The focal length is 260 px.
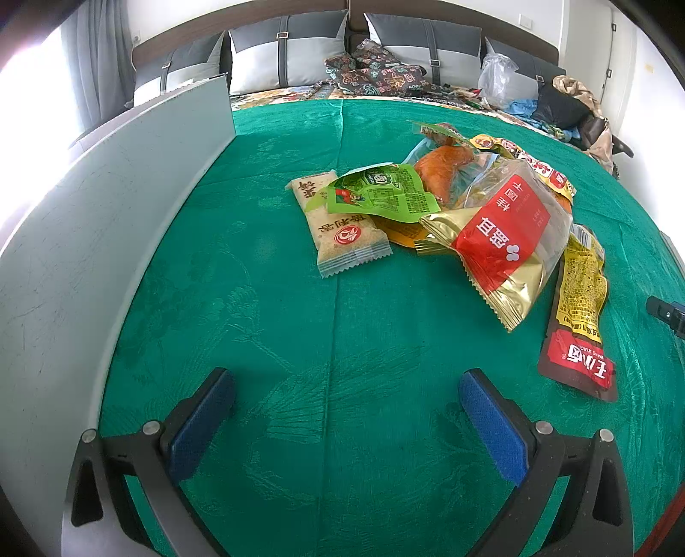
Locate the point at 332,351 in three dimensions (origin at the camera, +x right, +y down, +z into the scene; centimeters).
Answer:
(-0.6, 2.7, 11.9)

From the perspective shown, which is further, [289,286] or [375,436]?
[289,286]

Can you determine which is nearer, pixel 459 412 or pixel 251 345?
pixel 459 412

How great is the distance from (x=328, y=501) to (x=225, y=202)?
217 millimetres

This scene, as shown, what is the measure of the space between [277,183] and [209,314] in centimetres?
13.2

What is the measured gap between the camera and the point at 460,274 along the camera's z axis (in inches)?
5.72

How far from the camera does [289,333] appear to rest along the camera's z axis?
0.409ft

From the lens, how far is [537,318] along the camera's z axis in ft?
0.412

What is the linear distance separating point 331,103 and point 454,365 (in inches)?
19.07

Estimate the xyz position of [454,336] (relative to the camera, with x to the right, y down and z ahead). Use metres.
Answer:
(0.055, 0.021, 0.122)

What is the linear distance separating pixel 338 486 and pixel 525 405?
94mm

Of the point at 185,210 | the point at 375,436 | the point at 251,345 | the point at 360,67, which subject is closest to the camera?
the point at 375,436

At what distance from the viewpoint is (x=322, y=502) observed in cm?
7.9

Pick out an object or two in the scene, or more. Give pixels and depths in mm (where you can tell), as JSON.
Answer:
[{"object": "wide green patterned tablecloth", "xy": [266, 326], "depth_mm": 127}, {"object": "bright green foil packet", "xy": [381, 193], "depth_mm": 161}, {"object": "beige rectangular cracker packet", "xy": [343, 232], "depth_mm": 146}, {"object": "orange-filled clear wrapper", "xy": [445, 167]}, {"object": "red label", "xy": [505, 240], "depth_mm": 107}, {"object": "tall pale grey flat panel", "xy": [107, 206]}]

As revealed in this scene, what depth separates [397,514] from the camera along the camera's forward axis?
75 mm

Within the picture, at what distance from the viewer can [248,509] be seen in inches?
2.95

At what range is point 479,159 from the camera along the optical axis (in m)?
0.209

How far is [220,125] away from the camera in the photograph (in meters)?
0.249
